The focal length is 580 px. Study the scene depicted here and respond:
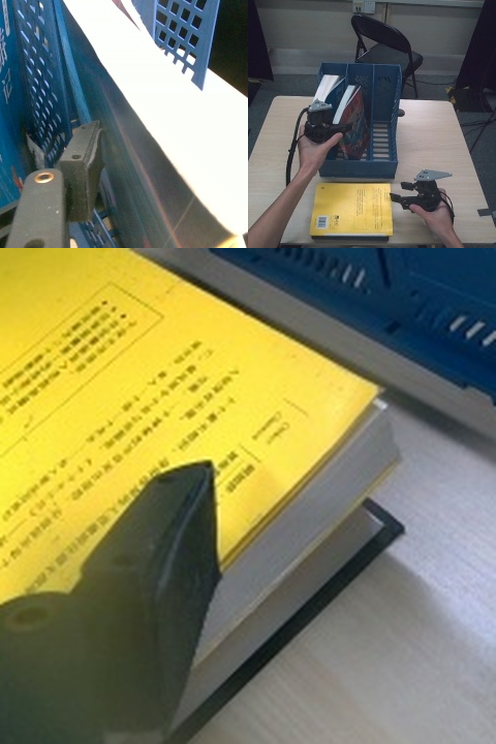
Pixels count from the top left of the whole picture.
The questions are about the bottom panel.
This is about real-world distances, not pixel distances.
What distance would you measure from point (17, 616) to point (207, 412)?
0.260 feet

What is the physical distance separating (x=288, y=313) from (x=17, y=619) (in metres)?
0.192

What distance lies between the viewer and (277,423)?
12.8 centimetres

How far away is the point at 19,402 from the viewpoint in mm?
169

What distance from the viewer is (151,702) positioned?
0.075m

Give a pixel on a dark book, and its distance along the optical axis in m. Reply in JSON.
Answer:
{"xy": [344, 555], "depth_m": 0.167}

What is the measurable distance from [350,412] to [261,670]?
7.8cm

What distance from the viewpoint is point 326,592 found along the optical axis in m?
0.163

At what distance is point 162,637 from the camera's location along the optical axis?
2.87 inches

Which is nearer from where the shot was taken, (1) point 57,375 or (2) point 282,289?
(1) point 57,375

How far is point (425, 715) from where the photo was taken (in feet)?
0.452

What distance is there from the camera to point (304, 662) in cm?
15.6

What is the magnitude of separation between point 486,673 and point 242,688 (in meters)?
0.063

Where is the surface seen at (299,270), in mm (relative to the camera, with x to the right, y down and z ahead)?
(21, -90, 227)

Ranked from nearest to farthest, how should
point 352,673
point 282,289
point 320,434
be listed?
point 320,434 → point 352,673 → point 282,289

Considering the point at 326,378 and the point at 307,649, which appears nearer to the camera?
the point at 326,378

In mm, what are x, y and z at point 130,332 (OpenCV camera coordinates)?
(-33, -46, 168)

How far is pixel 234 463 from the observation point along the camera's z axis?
12.8 centimetres
